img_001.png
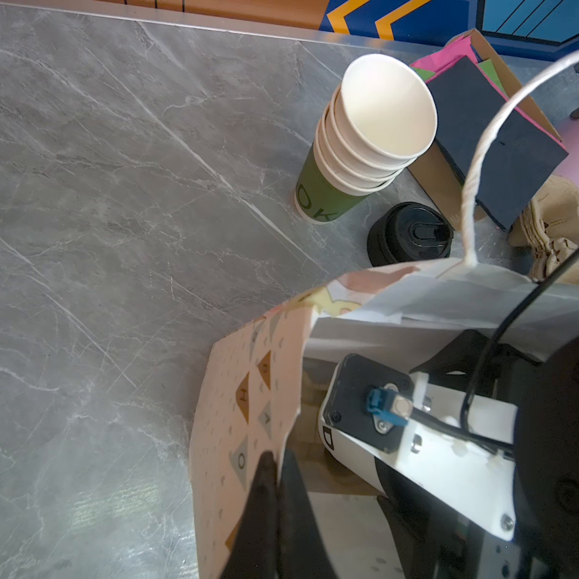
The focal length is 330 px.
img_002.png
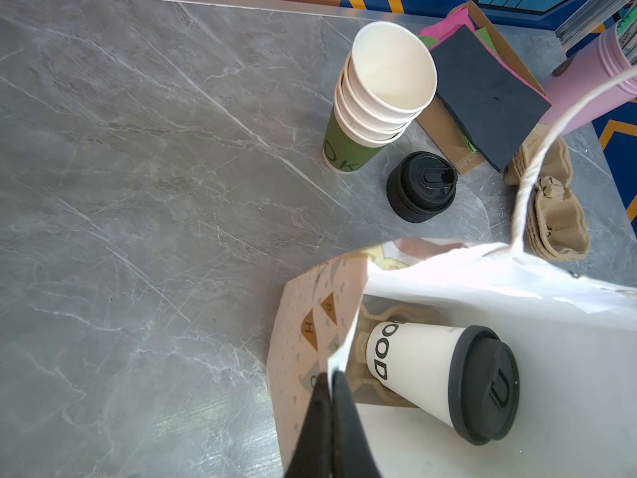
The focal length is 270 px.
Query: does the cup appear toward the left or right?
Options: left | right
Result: right
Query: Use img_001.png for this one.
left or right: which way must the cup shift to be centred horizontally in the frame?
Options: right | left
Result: left
